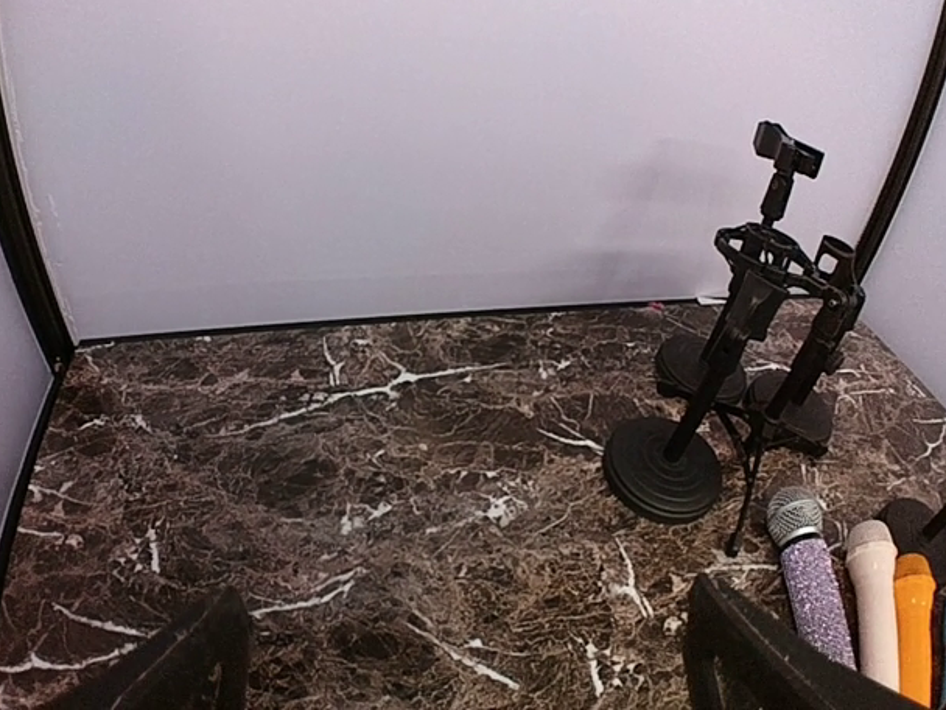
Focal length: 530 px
**Question:** What depth does the camera see the microphone at (795, 523) at? Tell me briefly.
**Answer:** The distance from the camera to the microphone at (795, 523) is 352 mm.

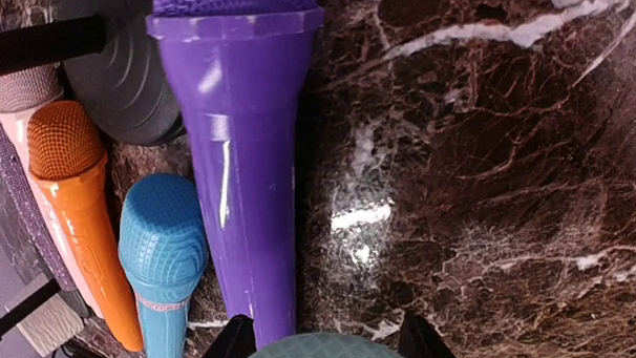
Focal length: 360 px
**Question:** What depth does the camera see the microphone at (236, 19) at? Tell me briefly.
**Answer:** The distance from the camera to the microphone at (236, 19) is 75 mm.

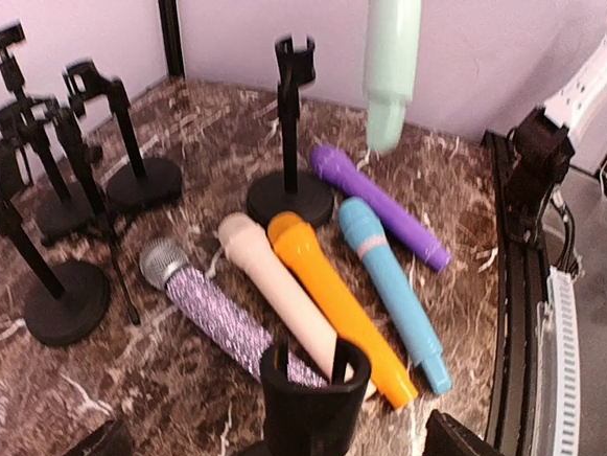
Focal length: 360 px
**Question:** What depth does the camera see the stand at (305, 196) at? Tell me briefly.
**Answer:** The distance from the camera to the stand at (305, 196) is 444 mm.

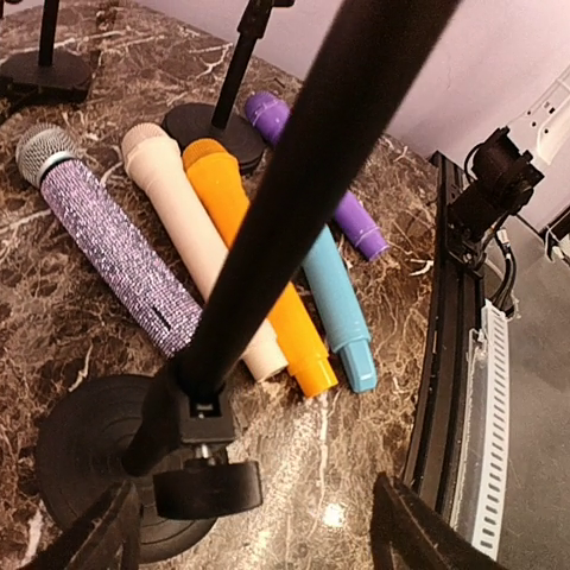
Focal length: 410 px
**Question:** What depth does the camera see the stand at (191, 121) at? Tell me briefly.
**Answer:** The distance from the camera to the stand at (191, 121) is 392 mm.

